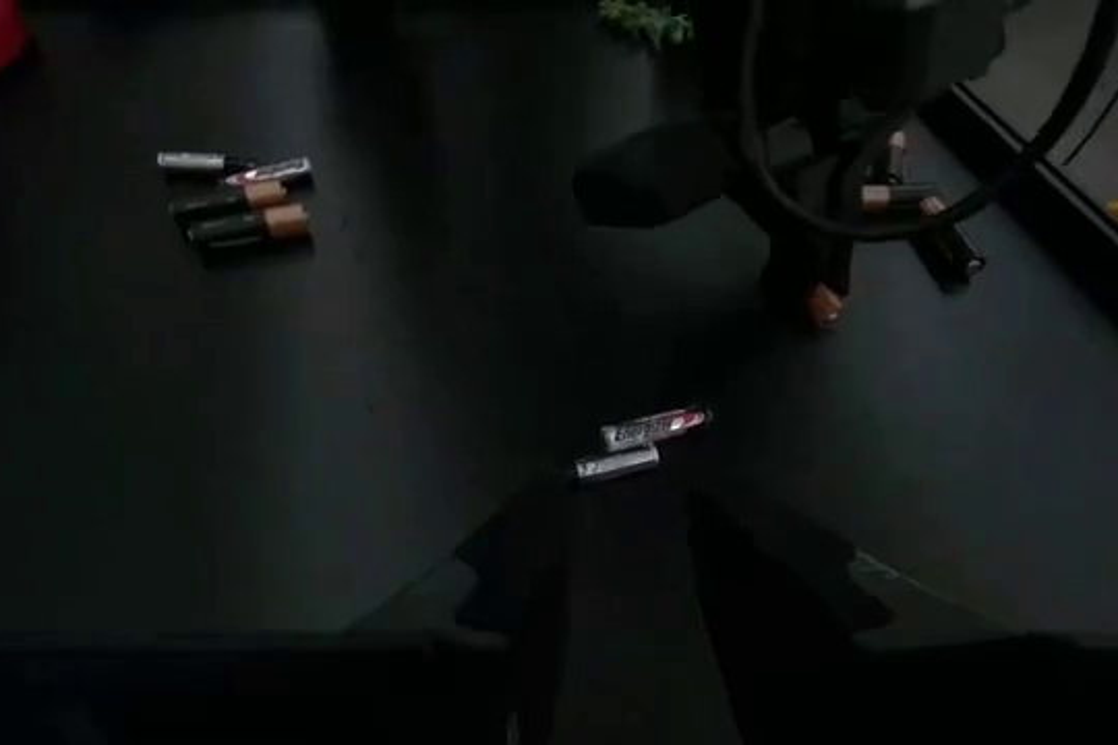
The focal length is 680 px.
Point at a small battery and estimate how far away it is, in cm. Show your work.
Pixel: (607, 466)
Endpoints: (577, 473), (658, 456)
Apparent size = sqrt((658 - 577)^2 + (473 - 456)^2) = 83 px
Actual size: about 3.1 cm
Depth = focal length * actual size / apparent size = 680 * 3.1 / 83 = 25.4 cm
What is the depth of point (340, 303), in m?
0.287
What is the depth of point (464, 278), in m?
0.304
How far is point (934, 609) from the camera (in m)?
0.062
